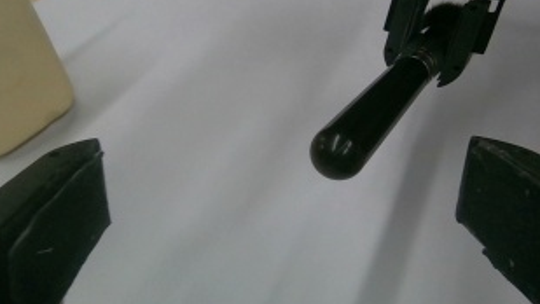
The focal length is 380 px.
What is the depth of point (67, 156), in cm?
8.2
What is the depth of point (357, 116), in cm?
12.0
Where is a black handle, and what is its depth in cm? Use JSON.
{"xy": [346, 140], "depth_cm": 11.0}
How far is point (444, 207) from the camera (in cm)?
22.3
